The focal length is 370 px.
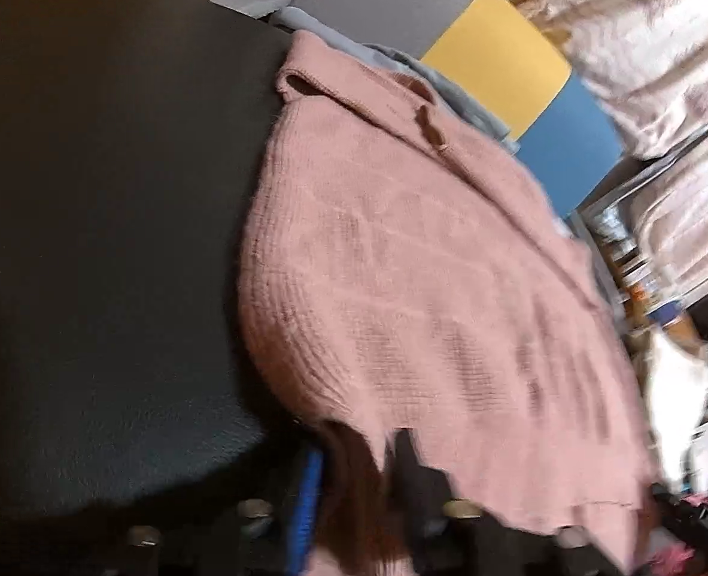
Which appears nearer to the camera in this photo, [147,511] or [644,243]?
[147,511]

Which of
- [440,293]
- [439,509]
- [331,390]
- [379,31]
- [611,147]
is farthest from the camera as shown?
[611,147]

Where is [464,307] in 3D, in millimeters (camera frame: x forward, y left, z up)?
(209, -65, -10)

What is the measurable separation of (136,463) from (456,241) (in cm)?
22.9

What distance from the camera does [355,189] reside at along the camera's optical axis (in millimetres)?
214

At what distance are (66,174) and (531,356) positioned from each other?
0.29 meters

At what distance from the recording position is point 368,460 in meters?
0.10

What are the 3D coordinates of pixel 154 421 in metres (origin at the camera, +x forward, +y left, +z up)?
(0.104, 0.067, -0.042)

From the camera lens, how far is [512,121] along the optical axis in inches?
37.80

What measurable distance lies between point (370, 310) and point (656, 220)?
186.3 centimetres

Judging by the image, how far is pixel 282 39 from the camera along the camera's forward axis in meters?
0.39

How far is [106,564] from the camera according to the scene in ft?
0.15

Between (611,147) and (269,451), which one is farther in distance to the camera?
(611,147)

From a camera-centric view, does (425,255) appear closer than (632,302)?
Yes

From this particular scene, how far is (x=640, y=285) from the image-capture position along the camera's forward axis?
4.457ft

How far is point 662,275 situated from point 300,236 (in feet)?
6.54

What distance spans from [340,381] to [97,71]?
0.27 m

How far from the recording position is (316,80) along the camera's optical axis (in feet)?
0.87

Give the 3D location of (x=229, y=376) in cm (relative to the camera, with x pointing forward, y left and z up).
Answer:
(12.9, 4.6, -3.2)

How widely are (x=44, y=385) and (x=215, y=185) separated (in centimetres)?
12.8

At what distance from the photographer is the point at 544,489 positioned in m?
0.16

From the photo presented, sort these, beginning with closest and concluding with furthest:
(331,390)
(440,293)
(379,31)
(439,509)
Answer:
(439,509)
(331,390)
(440,293)
(379,31)

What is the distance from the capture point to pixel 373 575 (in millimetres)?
90
